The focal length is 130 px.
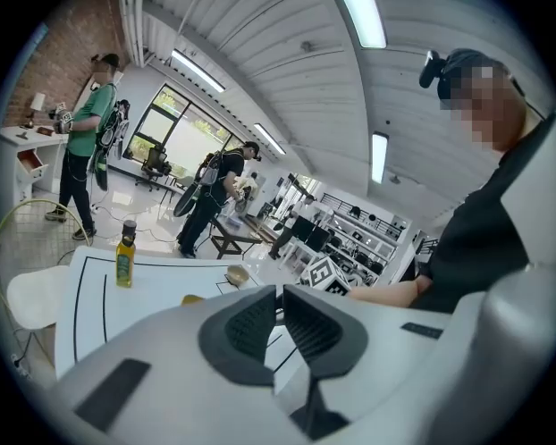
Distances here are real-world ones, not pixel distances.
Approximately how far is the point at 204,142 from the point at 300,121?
2969mm

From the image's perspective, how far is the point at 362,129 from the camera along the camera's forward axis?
139.9 cm

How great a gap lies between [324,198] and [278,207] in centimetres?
147.2

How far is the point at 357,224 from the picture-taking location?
10.279ft

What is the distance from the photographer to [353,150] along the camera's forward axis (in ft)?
7.277

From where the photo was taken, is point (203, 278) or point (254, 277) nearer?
point (203, 278)

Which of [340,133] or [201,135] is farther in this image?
[201,135]

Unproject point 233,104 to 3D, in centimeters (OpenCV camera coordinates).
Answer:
(-111.9, -299.4, 266.4)

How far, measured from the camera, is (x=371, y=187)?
2.991 meters

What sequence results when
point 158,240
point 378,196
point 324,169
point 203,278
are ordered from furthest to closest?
point 324,169 > point 378,196 > point 158,240 > point 203,278

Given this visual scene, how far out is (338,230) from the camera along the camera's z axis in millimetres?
3256

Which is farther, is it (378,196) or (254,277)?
(378,196)

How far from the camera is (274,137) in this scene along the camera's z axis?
3.275 meters

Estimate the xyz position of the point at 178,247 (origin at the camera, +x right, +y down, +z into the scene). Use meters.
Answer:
(-1.422, 0.354, 1.662)

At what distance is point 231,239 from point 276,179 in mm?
3161

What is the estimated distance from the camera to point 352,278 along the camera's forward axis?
240.3cm

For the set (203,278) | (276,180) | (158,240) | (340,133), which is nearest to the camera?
(203,278)

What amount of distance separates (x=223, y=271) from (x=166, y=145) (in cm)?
427.9

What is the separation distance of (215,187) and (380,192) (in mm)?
3674

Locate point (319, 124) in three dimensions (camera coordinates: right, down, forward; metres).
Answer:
(0.762, -1.800, 2.100)

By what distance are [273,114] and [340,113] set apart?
1.436m

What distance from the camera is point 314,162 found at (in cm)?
366.5

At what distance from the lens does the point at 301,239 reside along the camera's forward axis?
2858mm
